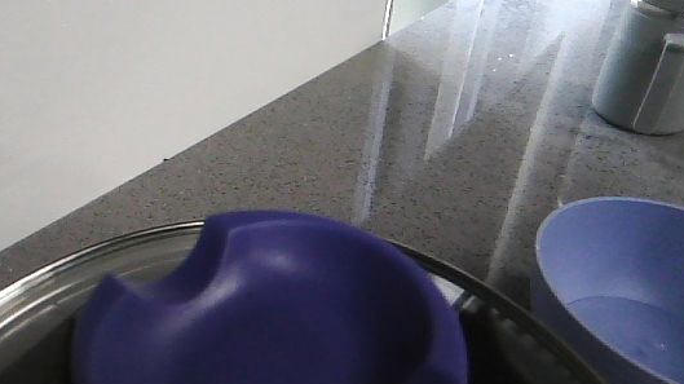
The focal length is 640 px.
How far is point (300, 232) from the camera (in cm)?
11.7
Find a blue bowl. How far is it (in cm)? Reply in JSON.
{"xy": [281, 371], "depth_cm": 10.2}
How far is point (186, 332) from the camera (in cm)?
10.2
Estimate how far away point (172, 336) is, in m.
0.100
